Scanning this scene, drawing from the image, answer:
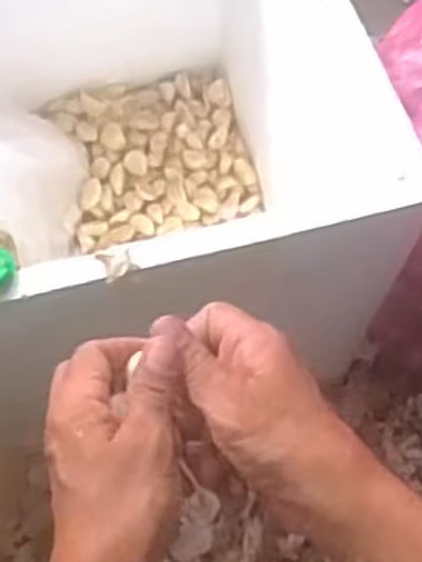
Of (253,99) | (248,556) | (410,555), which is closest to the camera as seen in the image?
(410,555)

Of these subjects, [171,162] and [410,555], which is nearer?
[410,555]

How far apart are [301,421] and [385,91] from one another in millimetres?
316

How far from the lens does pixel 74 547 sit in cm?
40.0

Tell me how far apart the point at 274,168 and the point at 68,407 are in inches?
20.05

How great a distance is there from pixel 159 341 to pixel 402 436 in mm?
479

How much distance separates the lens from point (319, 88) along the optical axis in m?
0.75

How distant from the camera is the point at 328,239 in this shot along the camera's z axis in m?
0.86

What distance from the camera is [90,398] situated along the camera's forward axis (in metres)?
0.44

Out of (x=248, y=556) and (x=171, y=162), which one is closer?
(x=248, y=556)

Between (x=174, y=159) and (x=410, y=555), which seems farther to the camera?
(x=174, y=159)

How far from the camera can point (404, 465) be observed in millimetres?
856

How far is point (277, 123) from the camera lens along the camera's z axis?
857mm

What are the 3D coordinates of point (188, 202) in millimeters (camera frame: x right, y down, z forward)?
(-23, -80, 934)

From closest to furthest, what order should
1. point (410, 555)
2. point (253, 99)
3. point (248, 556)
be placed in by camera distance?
point (410, 555), point (248, 556), point (253, 99)

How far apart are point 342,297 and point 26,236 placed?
301 millimetres

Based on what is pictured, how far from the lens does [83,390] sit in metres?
0.44

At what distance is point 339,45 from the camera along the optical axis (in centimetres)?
70.3

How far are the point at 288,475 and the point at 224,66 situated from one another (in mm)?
631

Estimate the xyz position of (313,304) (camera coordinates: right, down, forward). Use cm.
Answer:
(9.8, 2.2, 89.4)

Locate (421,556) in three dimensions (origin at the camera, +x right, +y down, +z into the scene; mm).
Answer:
(93, 123, 413)

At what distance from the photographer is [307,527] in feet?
1.47

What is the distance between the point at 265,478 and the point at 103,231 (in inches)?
21.01
